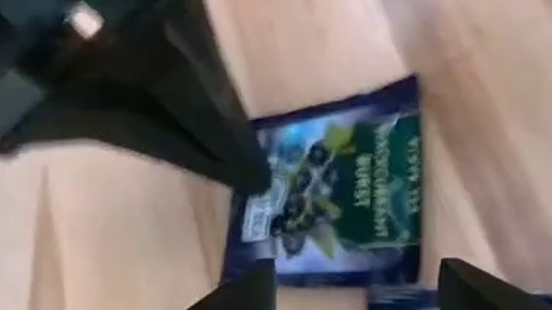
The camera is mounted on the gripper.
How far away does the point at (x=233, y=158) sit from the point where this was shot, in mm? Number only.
169
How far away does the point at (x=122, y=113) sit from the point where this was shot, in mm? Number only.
152
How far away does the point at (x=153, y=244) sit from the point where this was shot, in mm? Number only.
198
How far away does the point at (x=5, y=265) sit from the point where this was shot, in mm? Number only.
257
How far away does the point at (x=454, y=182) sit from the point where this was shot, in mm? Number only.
135
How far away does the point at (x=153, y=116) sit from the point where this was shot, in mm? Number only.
156
